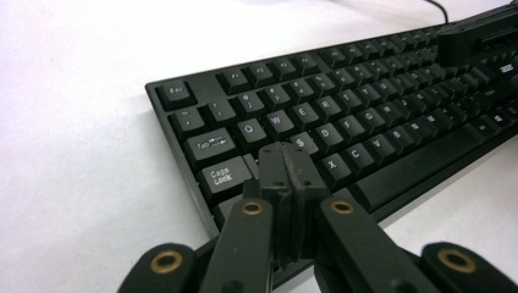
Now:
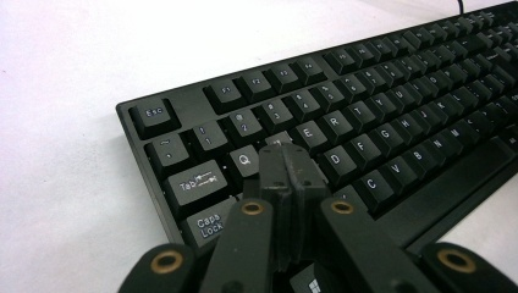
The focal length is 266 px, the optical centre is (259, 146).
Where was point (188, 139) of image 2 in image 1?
[204, 112]
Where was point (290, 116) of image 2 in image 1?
[287, 98]
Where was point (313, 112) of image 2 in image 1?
[307, 96]
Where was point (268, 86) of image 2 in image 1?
[270, 74]
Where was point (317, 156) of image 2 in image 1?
[309, 132]
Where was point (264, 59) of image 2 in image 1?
[266, 55]
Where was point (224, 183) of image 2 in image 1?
[232, 146]
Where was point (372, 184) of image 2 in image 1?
[355, 154]
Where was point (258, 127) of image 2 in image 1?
[261, 106]
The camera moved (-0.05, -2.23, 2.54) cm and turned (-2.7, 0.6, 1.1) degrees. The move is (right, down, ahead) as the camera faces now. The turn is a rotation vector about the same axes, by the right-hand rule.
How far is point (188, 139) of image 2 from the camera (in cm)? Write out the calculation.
In image 1: (204, 112)
Lens distortion: small
With the camera's turn undone = (204, 112) rotated by (2.7, -0.6, -1.1) degrees = (200, 100)
Parallax in y = 100 - 139 = -39 px
Pixels from centre = 100 - 146 = -46 px
Depth = (focal length * move down - pixels from centre * move ahead) / parallax = (266 * (-2.23) - (-46) * 2.54) / (-39) = (-593.18 - (-116.84)) / (-39) = -476.34 / (-39) = 12.2 cm
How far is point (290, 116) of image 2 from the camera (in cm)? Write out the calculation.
In image 1: (287, 98)
Lens distortion: small
With the camera's turn undone = (287, 98) rotated by (2.7, -0.6, -1.1) degrees = (283, 84)
Parallax in y = 84 - 116 = -32 px
Pixels from centre = 84 - 146 = -62 px
Depth = (focal length * move down - pixels from centre * move ahead) / parallax = (266 * (-2.23) - (-62) * 2.54) / (-32) = (-593.18 - (-157.48)) / (-32) = -435.7 / (-32) = 13.6 cm
